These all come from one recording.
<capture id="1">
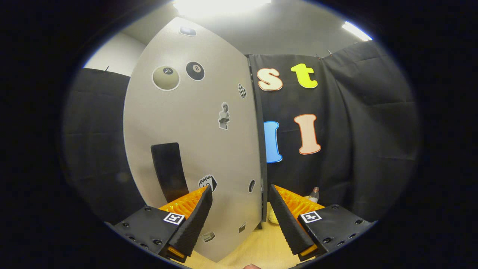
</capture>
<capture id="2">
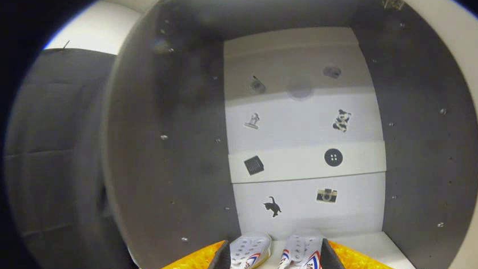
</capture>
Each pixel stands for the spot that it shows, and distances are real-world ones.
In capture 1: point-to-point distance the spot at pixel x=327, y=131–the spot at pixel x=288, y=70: 58.0 centimetres
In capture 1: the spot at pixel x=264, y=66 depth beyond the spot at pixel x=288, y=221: 70.0 centimetres
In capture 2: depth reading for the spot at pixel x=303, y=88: 38.5 centimetres
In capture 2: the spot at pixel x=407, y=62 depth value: 16.7 centimetres
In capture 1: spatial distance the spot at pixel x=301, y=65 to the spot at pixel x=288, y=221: 106.9 centimetres
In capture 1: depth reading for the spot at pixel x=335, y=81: 62.7 centimetres
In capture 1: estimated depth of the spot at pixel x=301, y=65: 71.4 centimetres
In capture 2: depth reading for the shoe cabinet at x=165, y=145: 23.5 centimetres
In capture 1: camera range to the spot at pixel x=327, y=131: 68.7 centimetres
